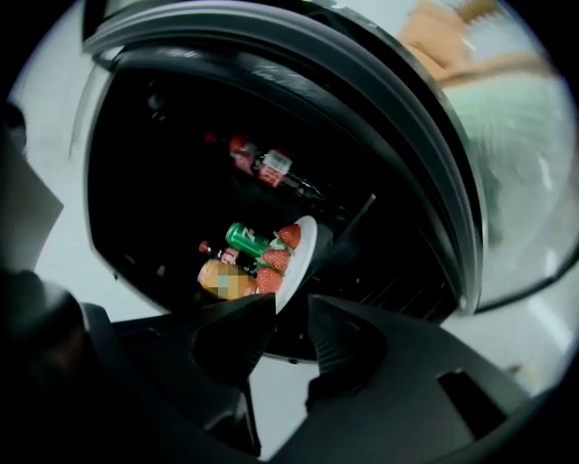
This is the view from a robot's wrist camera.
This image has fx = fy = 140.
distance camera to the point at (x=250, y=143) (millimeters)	168
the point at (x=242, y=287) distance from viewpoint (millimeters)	239
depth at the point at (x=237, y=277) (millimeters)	247
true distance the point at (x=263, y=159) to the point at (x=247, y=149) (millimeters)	32
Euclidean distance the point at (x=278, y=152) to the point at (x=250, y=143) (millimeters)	45
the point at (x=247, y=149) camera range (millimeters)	170
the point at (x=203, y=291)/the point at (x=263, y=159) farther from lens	point at (x=203, y=291)
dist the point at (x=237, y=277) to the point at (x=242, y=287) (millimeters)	21
